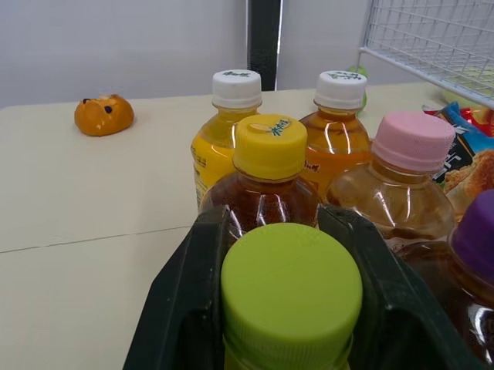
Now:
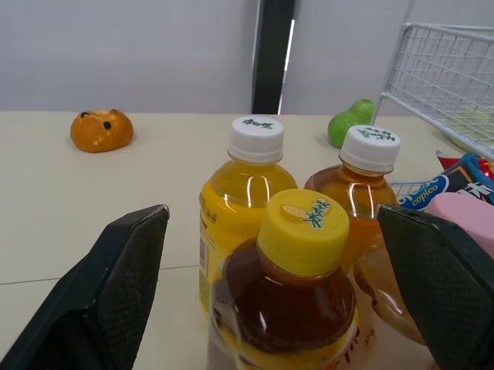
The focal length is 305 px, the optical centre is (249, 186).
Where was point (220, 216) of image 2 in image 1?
[209, 160]
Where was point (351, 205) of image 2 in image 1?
[327, 143]
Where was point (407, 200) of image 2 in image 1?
hidden
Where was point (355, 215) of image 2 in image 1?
[331, 151]
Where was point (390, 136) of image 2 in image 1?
[357, 76]
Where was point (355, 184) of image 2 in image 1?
[330, 124]
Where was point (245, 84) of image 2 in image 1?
[239, 64]
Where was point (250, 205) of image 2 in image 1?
[235, 148]
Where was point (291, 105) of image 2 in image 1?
[287, 82]
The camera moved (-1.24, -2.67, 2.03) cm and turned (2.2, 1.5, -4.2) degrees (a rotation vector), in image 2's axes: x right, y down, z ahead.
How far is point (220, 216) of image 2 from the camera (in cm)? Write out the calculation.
Same point in image 1: (209, 160)
Lens distortion: small
Corrected for the turn = (209, 160) rotated by (-2.2, -1.5, 4.2) degrees = (203, 169)
Disparity in y = 169 - 216 = -47 px
Pixels from centre = 169 - 186 = -17 px
Depth = (focal length × move down - pixels from centre × move ahead) / disparity = (305 × (-2.67) - (-17) × 2.03) / (-47) = (-814.35 - (-34.51)) / (-47) = -779.84 / (-47) = 16.6 cm
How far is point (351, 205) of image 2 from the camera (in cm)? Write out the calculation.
Same point in image 1: (327, 143)
Lens distortion: small
Corrected for the turn = (327, 143) rotated by (-2.2, -1.5, 4.2) degrees = (321, 161)
Disparity in y = 161 - 205 = -44 px
Pixels from centre = 161 - 186 = -25 px
Depth = (focal length × move down - pixels from centre × move ahead) / disparity = (305 × (-2.67) - (-25) × 2.03) / (-44) = (-814.35 - (-50.75)) / (-44) = -763.6 / (-44) = 17.4 cm
